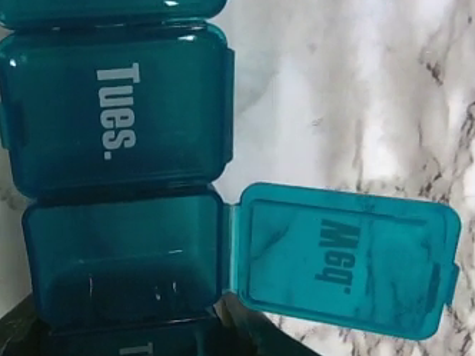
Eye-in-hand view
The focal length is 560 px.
Should someone behind the camera, looking the same way, grab the Wed lid located at (x=344, y=255) with their right or left hand to avoid reaching across their body?

Right

After a quarter turn clockwise of the image, which of the strip located at (x=116, y=135) or the Wed lid located at (x=344, y=255) lies closer to the right edge?

The strip

If the Wed lid located at (x=344, y=255) gets towed away from the middle of the image, which side goes first, left or right?

Right

